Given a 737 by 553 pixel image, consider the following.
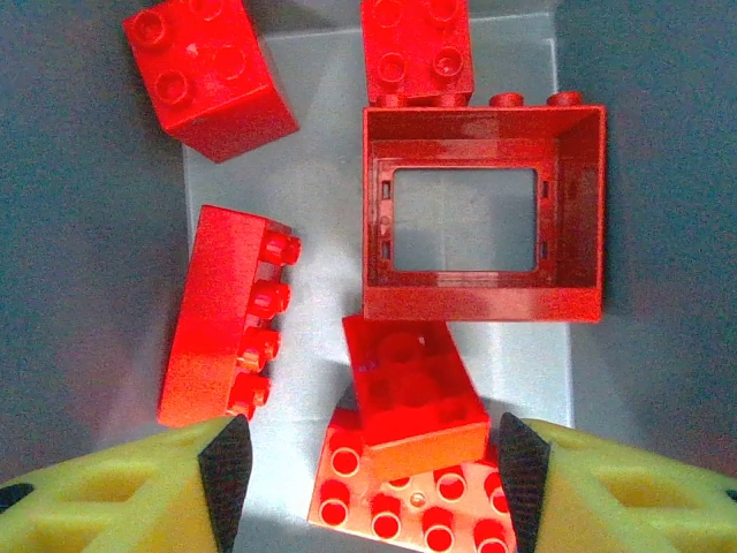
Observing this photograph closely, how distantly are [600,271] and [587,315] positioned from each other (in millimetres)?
12

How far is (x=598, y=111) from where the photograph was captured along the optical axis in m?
0.12

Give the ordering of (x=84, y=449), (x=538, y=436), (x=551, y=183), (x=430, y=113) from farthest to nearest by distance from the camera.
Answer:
(x=551, y=183), (x=430, y=113), (x=84, y=449), (x=538, y=436)

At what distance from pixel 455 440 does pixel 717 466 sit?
54 mm

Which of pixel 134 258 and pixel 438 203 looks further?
pixel 438 203

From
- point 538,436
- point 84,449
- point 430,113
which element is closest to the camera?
point 538,436

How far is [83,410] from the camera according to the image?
9.9 centimetres

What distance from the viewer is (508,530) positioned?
134mm

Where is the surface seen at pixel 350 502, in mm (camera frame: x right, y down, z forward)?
(-5, 70, 137)

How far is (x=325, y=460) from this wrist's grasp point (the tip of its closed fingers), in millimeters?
52

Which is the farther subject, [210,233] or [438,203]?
[438,203]

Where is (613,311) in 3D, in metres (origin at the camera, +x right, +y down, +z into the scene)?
(0.067, 0.010, 0.121)

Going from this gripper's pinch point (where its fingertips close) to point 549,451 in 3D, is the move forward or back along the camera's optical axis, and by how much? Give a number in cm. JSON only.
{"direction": "back", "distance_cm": 2.2}

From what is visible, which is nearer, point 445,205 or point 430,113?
point 430,113

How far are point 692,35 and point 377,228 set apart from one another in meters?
0.09

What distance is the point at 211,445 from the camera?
0.247 ft

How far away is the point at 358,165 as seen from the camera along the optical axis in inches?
5.99

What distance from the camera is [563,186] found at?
13.9 centimetres

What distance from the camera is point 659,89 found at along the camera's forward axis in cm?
9.6

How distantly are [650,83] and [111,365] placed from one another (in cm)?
14.3

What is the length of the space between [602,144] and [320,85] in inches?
3.56

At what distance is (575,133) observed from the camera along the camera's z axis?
0.13 meters

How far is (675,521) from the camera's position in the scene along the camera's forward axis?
55mm

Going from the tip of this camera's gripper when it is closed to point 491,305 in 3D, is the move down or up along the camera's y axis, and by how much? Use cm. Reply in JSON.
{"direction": "up", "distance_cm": 2.6}

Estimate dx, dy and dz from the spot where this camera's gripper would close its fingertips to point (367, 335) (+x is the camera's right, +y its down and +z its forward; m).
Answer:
(-0.001, -0.015, 0.048)

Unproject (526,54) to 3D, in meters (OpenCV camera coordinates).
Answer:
(0.053, -0.074, 0.148)

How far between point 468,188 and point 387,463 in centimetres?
9.0
